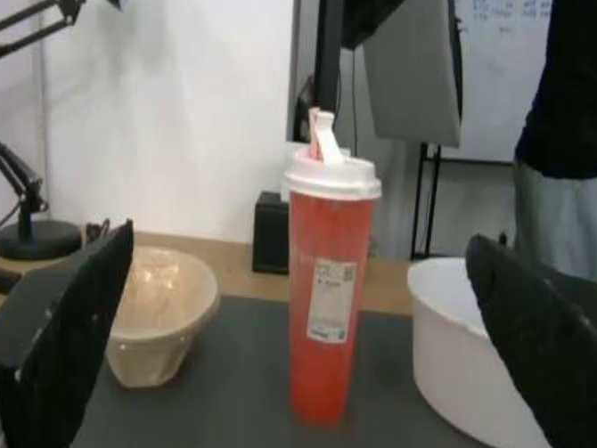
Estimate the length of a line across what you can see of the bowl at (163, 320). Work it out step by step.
Actual span ≈ 16.8 cm
Edges: (144, 387), (183, 253)
Span in pixels = √((183 - 144)² + (387 - 253)²) = 140 px
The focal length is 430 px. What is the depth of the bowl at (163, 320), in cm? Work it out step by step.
Depth = focal length · actual span / span in pixels = 430 · 16.8 / 140 = 51.6 cm
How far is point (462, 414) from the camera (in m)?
0.408
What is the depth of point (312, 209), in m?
0.371
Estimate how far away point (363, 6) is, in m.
0.937
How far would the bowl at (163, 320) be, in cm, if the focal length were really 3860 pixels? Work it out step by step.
Depth = focal length · actual span / span in pixels = 3860 · 16.8 / 140 = 463.2 cm
